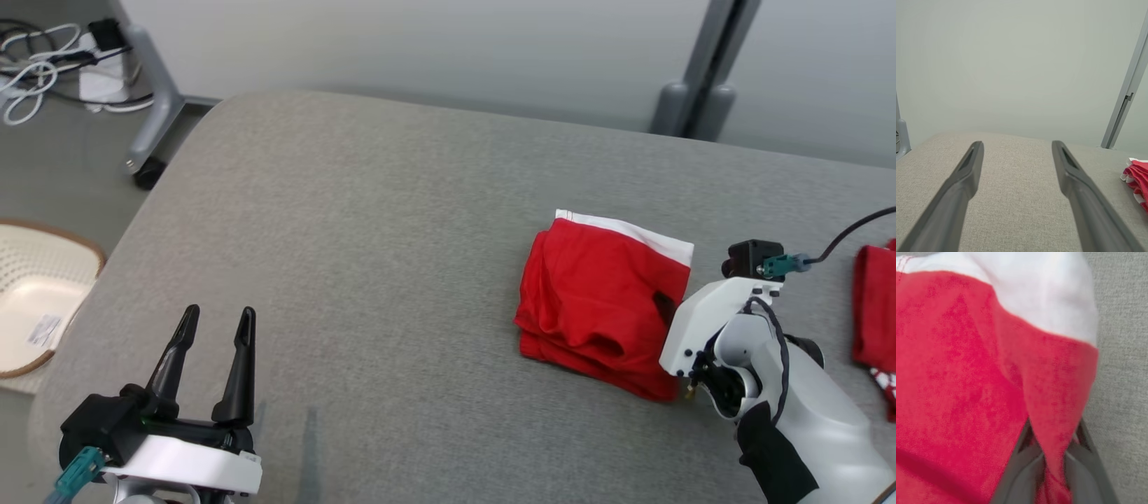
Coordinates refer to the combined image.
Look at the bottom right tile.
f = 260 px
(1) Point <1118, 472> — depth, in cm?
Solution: Approximately 10.6 centimeters.
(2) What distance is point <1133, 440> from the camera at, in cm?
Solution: Approximately 10.9 centimeters.
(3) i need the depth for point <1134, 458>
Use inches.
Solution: Approximately 4.2 inches.
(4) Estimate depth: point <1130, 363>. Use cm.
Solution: Approximately 12.3 centimeters.
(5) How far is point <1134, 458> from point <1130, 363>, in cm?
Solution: Approximately 4.6 centimeters.
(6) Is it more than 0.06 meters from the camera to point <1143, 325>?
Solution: Yes.
